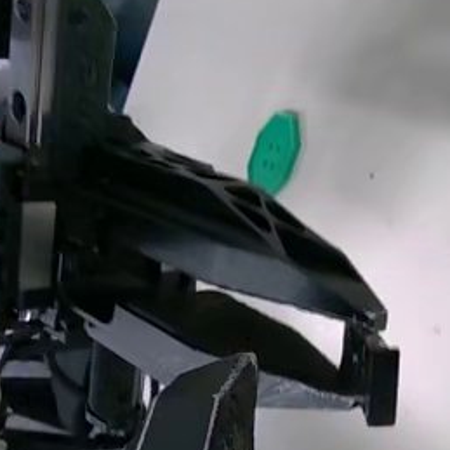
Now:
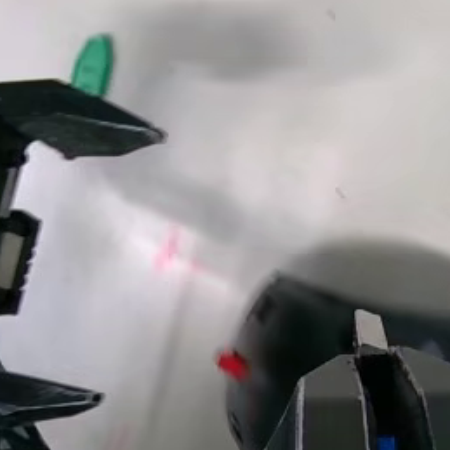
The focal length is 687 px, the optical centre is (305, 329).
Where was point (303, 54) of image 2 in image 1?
out of view
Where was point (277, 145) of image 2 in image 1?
out of view
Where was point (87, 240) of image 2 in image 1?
hidden
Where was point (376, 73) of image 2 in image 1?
out of view
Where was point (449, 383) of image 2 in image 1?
on the gripper
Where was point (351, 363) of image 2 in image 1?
on the gripper
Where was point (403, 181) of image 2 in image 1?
out of view
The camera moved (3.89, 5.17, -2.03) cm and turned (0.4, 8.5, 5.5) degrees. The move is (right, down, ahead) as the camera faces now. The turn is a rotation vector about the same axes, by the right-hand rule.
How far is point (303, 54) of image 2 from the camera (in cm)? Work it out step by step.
Match in image 1: out of view, so can't triangulate
Estimated depth: about 23.6 cm
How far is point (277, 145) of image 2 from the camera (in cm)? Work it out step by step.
Match in image 1: out of view, so can't triangulate
Estimated depth: about 24.1 cm
